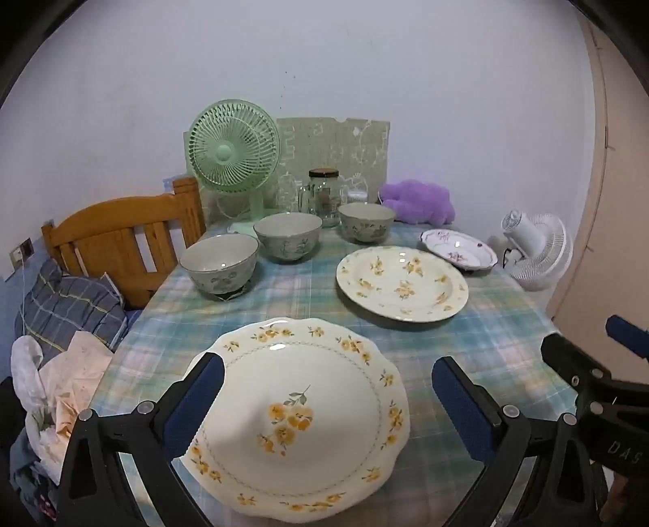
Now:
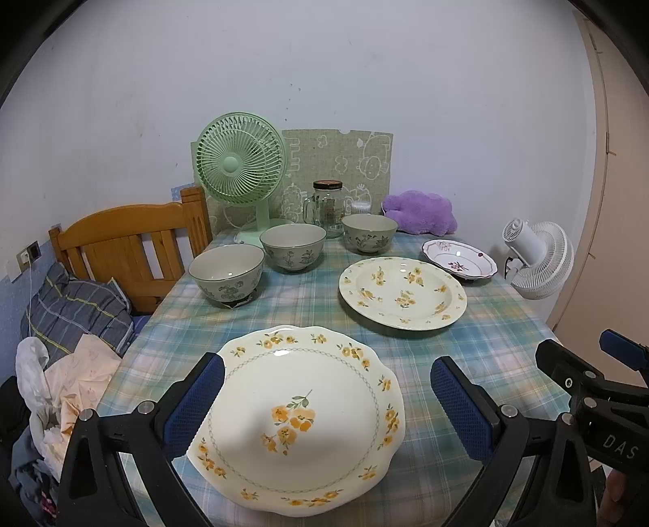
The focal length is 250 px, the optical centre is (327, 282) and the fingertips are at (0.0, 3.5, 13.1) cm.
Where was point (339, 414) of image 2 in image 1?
[339, 411]
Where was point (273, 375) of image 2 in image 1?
[268, 371]
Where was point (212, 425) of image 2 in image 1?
[205, 425]
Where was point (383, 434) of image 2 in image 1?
[386, 432]
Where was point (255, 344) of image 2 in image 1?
[250, 338]
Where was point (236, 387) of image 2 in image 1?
[230, 384]
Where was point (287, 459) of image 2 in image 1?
[285, 460]
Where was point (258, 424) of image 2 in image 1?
[254, 422]
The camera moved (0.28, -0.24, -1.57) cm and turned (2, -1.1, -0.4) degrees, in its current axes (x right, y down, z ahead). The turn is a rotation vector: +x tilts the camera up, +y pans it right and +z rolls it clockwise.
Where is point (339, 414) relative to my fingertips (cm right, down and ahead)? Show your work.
In image 1: (339, 411)
Lens distortion: too large to triangulate
Estimated depth ~ 22.8 cm
Right of the camera ~ 1.3 cm
Down from the camera ~ 13.3 cm
Offset = (right, down, depth) - fingertips = (1.3, 13.3, 22.8) - (0.0, 3.5, 13.1) = (1.3, 9.8, 9.7) cm
Between the fingers? no
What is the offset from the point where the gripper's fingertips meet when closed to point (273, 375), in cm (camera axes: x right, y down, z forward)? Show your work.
In image 1: (268, 371)
Lens distortion: small
Without the rotation = (268, 371) rotated by (-2, 1.1, 0.4) degrees = (272, 380)
Parallax in y = 380 - 375 = 5 px, too small to triangulate
Estimated depth ~ 26.8 cm
Right of the camera ~ -6.2 cm
Down from the camera ~ 10.7 cm
Offset = (right, down, depth) - fingertips = (-6.2, 10.7, 26.8) - (0.0, 3.5, 13.1) = (-6.2, 7.2, 13.7) cm
Between the fingers? no
